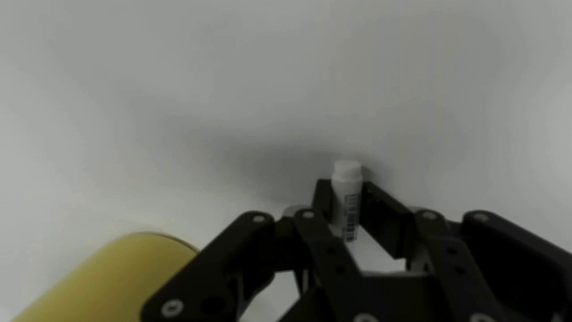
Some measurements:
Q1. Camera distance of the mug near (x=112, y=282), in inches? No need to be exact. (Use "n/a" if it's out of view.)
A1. 6

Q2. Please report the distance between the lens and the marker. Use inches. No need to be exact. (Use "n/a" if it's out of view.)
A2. 6

